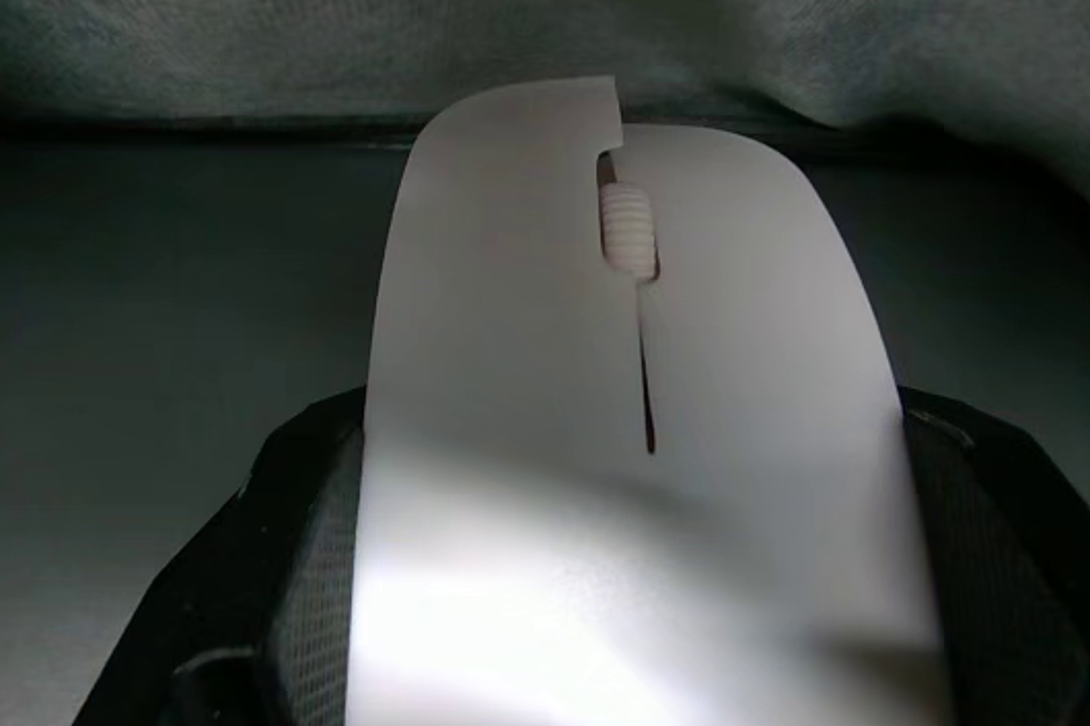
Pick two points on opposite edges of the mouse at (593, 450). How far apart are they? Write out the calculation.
Real span ≈ 5.4 cm
Opposite edges: (365, 450), (903, 450)
Apparent span = 903 - 365 = 538 px
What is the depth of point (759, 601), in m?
0.073
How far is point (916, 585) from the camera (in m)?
0.076
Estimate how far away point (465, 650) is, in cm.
7.0
